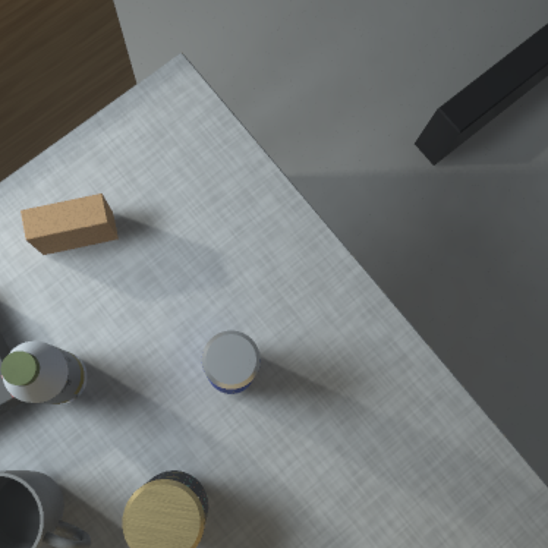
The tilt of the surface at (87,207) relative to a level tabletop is 0°.
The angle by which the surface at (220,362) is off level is 0°.
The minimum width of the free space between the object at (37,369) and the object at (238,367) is 129 millimetres.
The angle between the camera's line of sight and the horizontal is 77°.
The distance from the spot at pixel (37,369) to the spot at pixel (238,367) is 176 millimetres.
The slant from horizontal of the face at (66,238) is 89°.
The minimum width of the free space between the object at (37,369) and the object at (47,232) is 109 millimetres.
